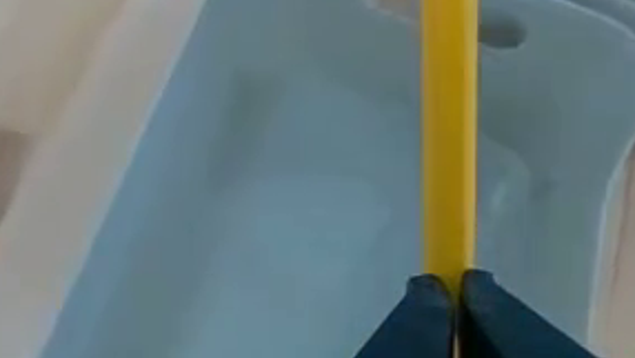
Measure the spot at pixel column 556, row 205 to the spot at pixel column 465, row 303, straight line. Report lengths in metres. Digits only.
0.196
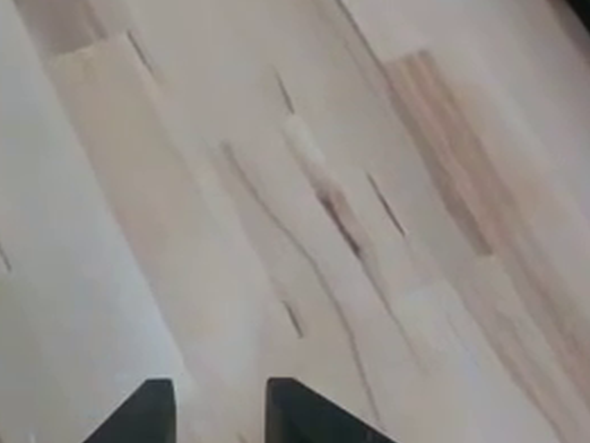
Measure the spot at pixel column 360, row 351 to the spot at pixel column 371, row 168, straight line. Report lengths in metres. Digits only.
0.076
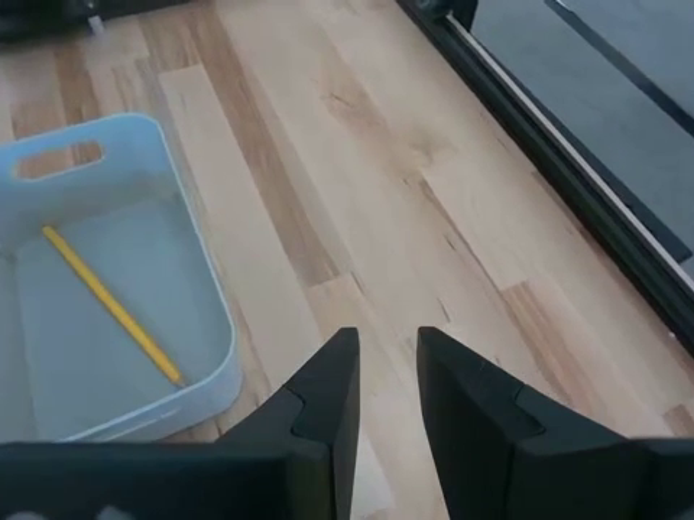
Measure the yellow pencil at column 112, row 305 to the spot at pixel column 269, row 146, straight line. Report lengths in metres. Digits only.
0.182
